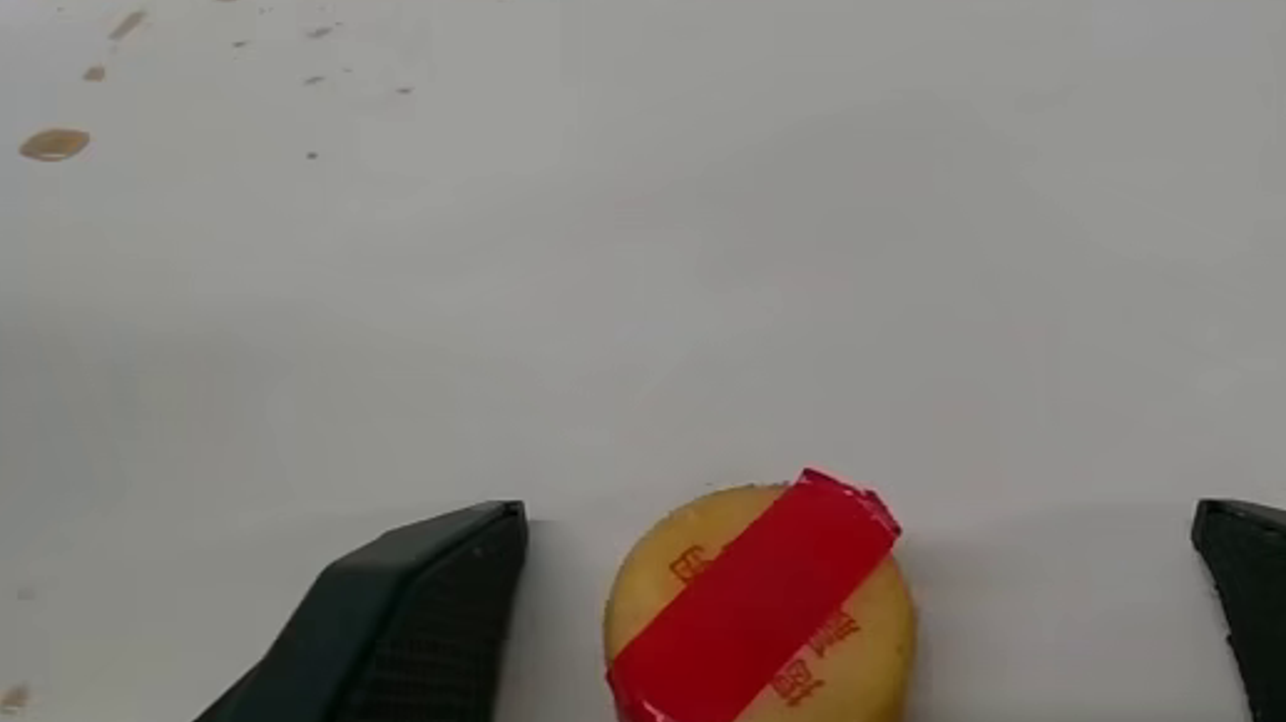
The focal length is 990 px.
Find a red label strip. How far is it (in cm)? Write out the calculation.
Position in the image: (732, 628)
Edges: (691, 579), (789, 656)
Size in pixels = √((789 - 691)² + (656 - 579)²) = 125 px
Real size ≈ 1.1 cm
Depth = focal length · real size / size in pixels = 990 · 1.1 / 125 = 8.7 cm
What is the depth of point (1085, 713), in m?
0.094
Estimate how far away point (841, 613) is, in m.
0.084
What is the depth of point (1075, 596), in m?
0.101
